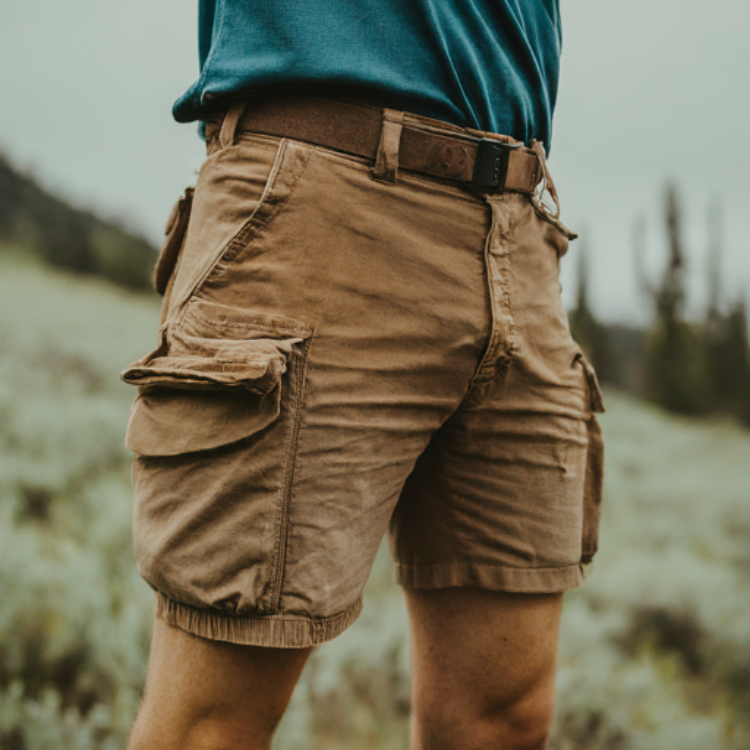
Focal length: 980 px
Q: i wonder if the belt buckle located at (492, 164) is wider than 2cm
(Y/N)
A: Y.
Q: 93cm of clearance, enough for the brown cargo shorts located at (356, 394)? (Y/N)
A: Y.
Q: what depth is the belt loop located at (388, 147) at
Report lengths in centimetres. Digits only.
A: 95.2
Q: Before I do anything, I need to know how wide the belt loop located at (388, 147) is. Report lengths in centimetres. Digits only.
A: 1.9
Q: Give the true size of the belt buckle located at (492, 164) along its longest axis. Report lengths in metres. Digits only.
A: 0.053
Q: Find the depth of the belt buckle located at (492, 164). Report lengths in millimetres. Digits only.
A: 1003
